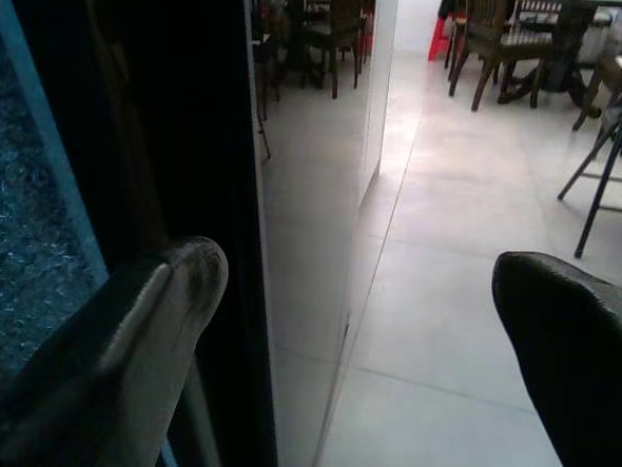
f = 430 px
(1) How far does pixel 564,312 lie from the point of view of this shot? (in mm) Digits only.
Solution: 78
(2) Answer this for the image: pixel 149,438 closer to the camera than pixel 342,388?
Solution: Yes
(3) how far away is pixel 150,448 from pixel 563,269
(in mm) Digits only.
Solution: 82
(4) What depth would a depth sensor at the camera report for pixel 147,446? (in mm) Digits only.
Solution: 68
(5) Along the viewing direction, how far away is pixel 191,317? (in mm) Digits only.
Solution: 86
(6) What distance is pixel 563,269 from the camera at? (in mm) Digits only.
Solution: 83
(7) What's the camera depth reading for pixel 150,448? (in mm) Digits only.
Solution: 69
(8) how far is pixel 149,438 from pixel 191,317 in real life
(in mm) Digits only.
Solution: 24
